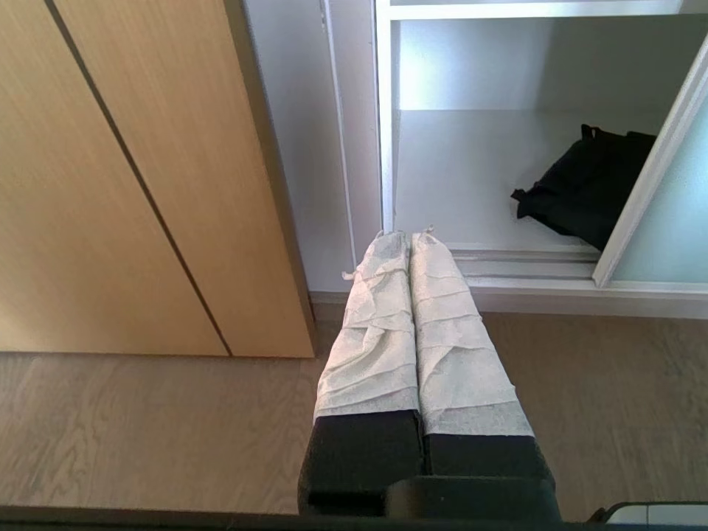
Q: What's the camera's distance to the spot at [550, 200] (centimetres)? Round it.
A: 93
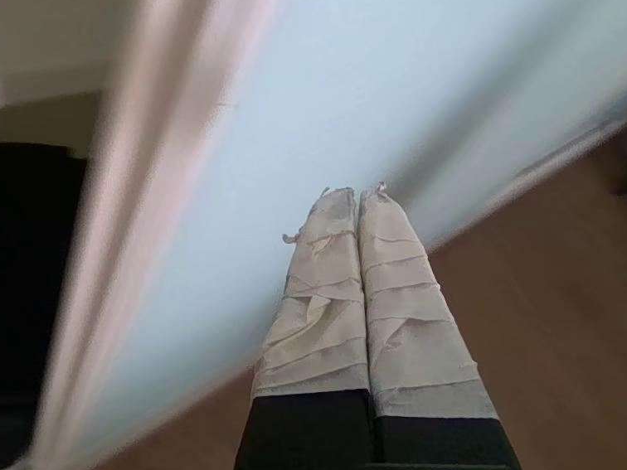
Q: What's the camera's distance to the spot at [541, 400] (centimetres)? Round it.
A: 112
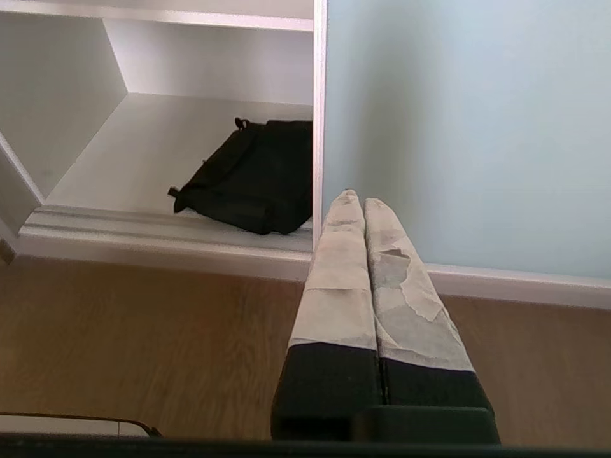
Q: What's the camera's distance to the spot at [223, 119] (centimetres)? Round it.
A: 119
